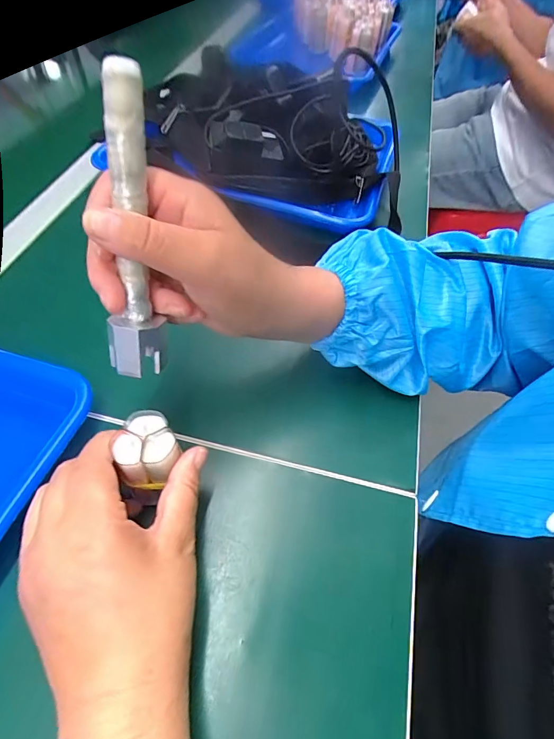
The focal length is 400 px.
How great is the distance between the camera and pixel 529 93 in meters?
0.758

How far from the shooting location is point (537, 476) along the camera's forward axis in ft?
0.711

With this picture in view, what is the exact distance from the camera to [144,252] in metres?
0.189

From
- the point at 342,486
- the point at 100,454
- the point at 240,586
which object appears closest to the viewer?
the point at 100,454

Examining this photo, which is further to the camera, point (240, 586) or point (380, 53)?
point (380, 53)

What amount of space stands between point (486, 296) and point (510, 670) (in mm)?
232

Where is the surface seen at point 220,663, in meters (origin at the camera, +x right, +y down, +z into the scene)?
(-0.031, 0.159, 0.215)

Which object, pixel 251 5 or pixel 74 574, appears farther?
pixel 251 5

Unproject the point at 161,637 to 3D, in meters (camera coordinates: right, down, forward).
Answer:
(-0.051, 0.117, 0.175)

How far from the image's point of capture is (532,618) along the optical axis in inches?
7.31

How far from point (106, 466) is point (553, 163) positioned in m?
1.000

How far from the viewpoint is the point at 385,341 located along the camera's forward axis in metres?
0.282

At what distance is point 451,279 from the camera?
0.976 feet

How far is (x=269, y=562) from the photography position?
0.250 meters

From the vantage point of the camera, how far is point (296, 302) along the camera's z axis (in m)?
0.244

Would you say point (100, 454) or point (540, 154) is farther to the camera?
point (540, 154)

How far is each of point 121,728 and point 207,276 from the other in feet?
0.642

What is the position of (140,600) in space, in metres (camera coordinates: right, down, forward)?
(-0.060, 0.101, 0.175)

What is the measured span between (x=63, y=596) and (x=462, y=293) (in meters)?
0.299

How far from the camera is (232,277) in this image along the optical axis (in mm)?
207

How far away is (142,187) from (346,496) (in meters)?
0.223

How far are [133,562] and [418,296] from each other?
0.745ft

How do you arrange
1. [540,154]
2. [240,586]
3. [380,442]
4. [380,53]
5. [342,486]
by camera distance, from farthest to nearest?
[540,154]
[380,53]
[380,442]
[342,486]
[240,586]
